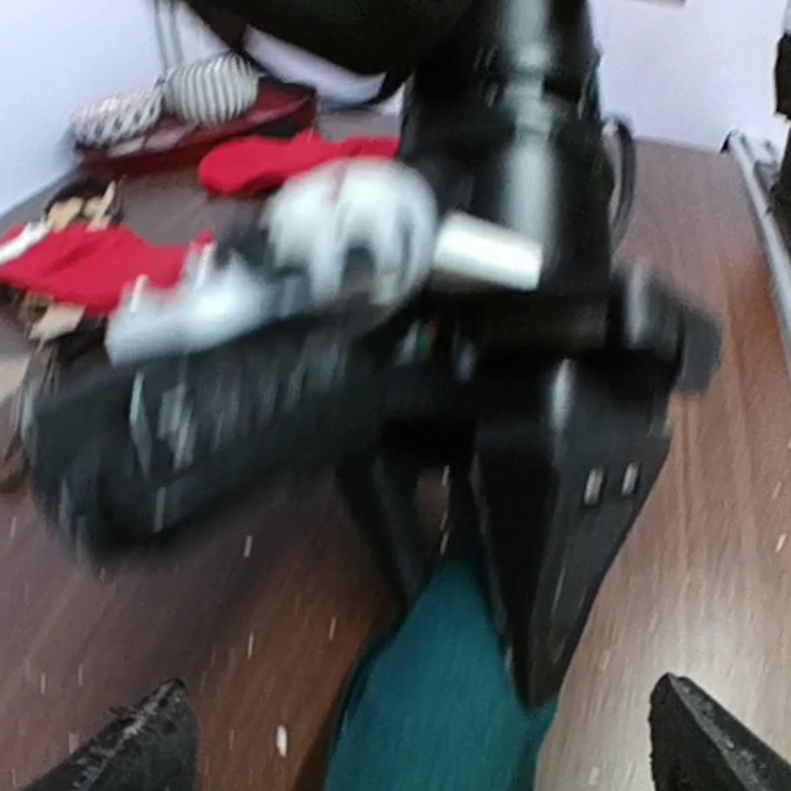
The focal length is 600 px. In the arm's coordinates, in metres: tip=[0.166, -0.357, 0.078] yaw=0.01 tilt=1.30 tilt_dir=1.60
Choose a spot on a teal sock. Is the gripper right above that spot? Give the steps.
Teal sock: at (437, 714)
Where the gripper would land: (430, 751)
Error right in the picture: about 0.002 m
Error up in the picture: about 0.009 m
Picture right, in the arm's axes = (cos(yaw), sin(yaw)) = (cos(0.01), sin(0.01)) = (1.000, 0.010)
Picture up, in the arm's axes = (-sin(yaw), cos(yaw)) = (-0.010, 1.000)
Move = error right * picture right + error up * picture up = 0.002 * (1.000, 0.010) + 0.009 * (-0.010, 1.000) = (0.002, 0.009) m
Target = tip + move = (0.166, -0.357) + (0.002, 0.009) = (0.168, -0.348) m
Distance to move = sqrt(0.002^2 + 0.009^2) = 0.009 m
Lined up (within 0.02 m)? 0.009 < 0.02, so yes
